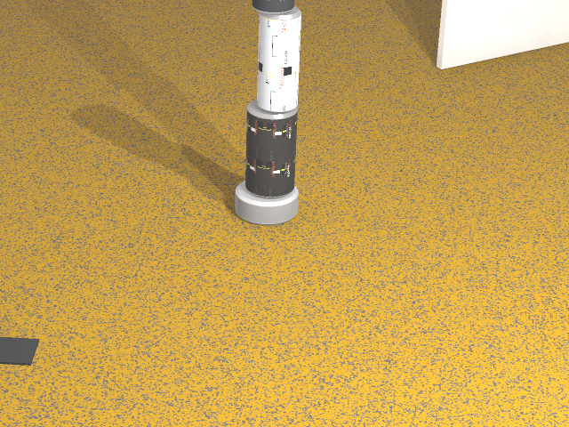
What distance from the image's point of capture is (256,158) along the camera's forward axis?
6.133 ft

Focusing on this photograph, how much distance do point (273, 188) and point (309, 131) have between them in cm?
30.6

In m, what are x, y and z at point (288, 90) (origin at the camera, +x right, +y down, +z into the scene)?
(0.005, -0.157, 1.825)

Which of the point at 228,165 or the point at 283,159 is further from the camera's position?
the point at 228,165

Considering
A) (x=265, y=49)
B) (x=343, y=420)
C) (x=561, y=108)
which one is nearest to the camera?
(x=343, y=420)

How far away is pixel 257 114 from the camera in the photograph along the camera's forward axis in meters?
1.842

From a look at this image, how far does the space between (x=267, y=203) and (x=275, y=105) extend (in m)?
0.137

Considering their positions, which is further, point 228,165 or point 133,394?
point 228,165

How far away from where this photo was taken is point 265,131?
184.5cm

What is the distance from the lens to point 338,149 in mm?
2119

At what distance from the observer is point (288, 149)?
73.49 inches

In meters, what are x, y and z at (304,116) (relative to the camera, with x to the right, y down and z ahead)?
(0.031, -0.151, 2.220)

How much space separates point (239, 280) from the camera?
177.4 cm

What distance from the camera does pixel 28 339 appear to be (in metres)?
1.638

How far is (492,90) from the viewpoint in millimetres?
2335

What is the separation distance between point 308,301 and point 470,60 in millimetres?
831

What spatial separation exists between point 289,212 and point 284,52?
8.93 inches
